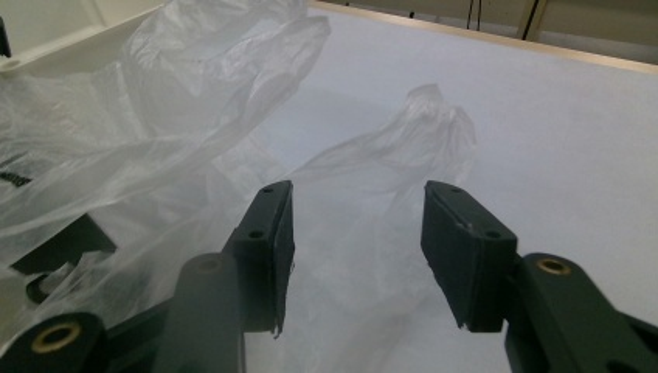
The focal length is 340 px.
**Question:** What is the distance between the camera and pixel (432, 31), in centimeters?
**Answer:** 41.6cm

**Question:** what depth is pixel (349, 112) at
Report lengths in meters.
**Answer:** 0.323m

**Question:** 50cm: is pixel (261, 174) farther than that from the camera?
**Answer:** No

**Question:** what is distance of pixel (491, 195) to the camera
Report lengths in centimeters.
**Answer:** 24.2cm

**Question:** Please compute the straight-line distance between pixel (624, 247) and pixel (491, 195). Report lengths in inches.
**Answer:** 3.2in

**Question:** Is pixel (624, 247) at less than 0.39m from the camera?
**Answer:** Yes

